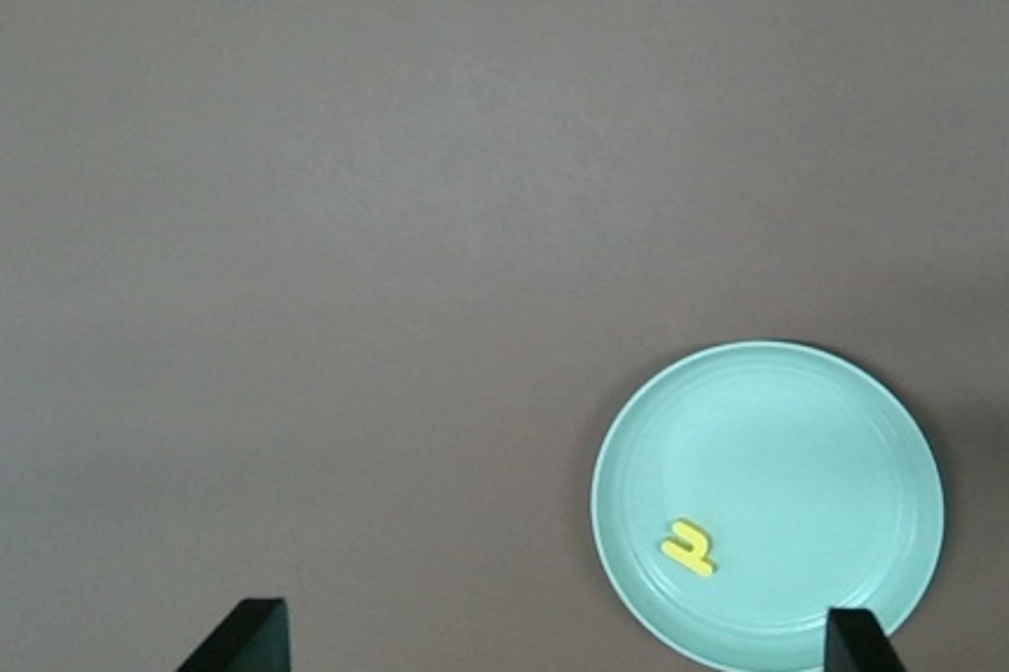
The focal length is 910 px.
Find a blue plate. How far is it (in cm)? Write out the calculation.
Position in the image: (766, 485)
Edges: (615, 589), (915, 424)
Size in pixels = √((915 - 615)² + (589 - 424)²) = 342 px
Actual size ≈ 19.9 cm
Distance from the camera = focal length · actual size / size in pixels = 910 · 19.9 / 342 = 53.0 cm
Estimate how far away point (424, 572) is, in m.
0.584
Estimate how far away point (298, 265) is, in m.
0.575
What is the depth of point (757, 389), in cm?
53.2
